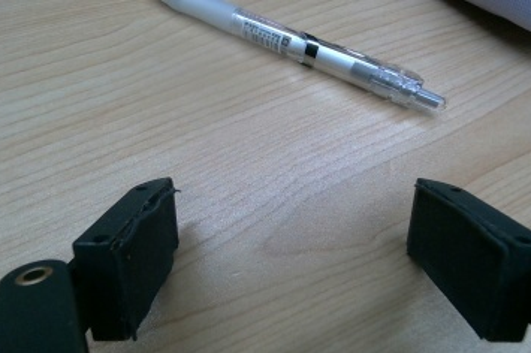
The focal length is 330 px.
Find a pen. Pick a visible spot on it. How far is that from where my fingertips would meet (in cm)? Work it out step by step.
Where the fingertips would meet: at (291, 198), depth ≈ 11.2 cm
Pen: at (377, 77), depth ≈ 12.6 cm
Forward = object depth − fingertip depth = 12.6 − 11.2 = 1.4 cm
Right of the fingertips ≈ 3.5 cm
Down from the fingertips ≈ -4.7 cm
Total distance = √(forward² + right² + down²) = √(1.4² + 3.5² + (-4.7)²) = 6.0 cm
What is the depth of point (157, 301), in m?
0.09
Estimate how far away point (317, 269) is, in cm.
9.9
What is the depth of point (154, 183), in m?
0.09
